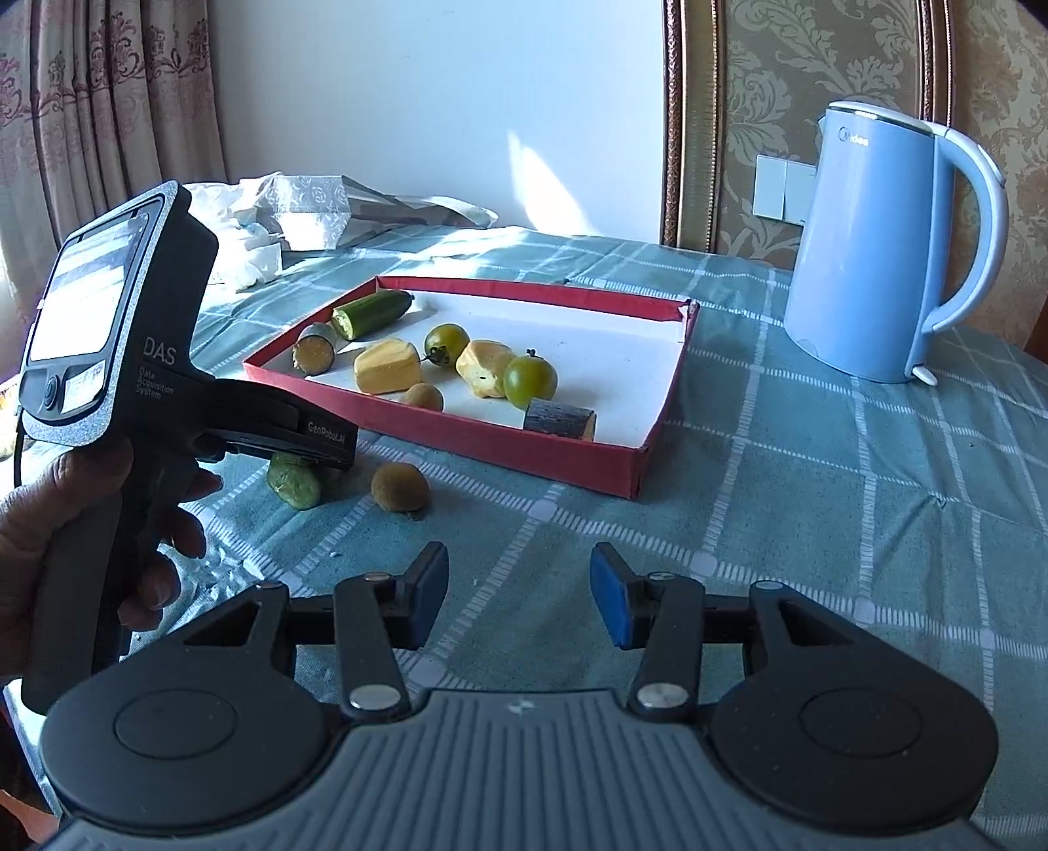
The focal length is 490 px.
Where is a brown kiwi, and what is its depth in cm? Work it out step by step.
Pixel: (400, 486)
Edge pixels: (370, 486), (430, 489)
Span in the image = √((430 - 370)² + (489 - 486)²) = 60 px
Physical span ≈ 3.2 cm
Depth = focal length · physical span / span in the image = 490 · 3.2 / 60 = 26.1 cm
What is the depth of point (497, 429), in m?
0.261
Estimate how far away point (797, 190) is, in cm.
53.0
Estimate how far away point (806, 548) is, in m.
0.223
